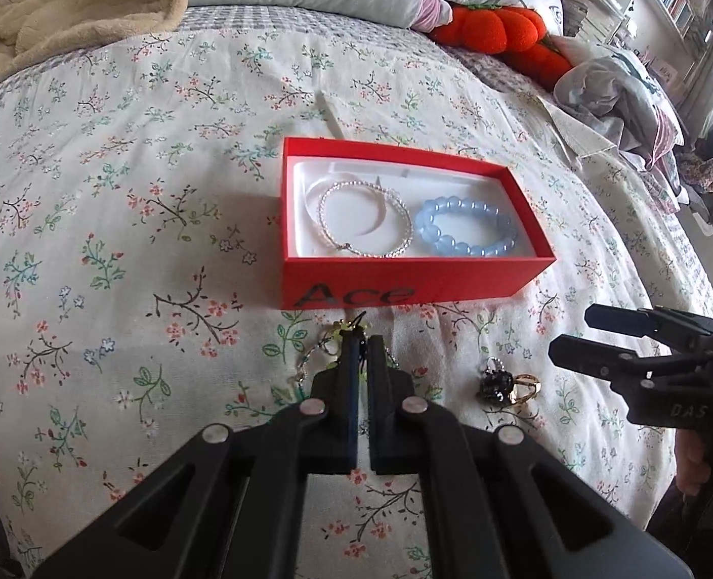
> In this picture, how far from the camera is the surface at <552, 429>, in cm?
Depth: 17.4 centimetres.
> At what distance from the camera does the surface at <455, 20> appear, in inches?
21.0 inches or so.
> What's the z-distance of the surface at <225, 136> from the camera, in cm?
I'd estimate 24.3 centimetres.
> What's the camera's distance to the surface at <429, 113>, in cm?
That's 36.6 centimetres.
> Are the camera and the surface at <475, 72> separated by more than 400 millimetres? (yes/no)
Yes
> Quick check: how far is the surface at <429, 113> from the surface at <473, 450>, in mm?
About 414 millimetres.
